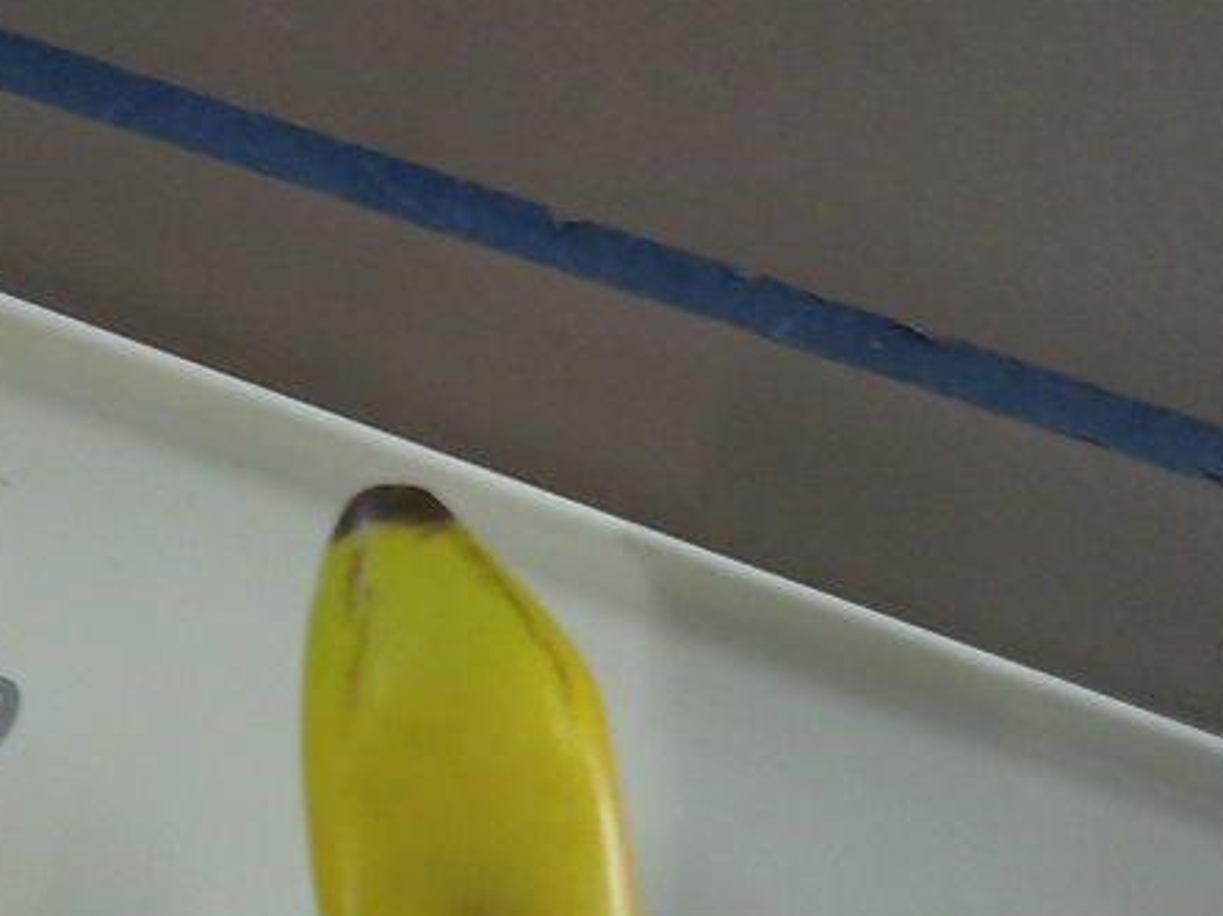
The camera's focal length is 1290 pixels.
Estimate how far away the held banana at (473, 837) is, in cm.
14.1
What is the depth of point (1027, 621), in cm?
21.4
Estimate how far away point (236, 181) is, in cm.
21.3
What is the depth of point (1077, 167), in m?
0.22
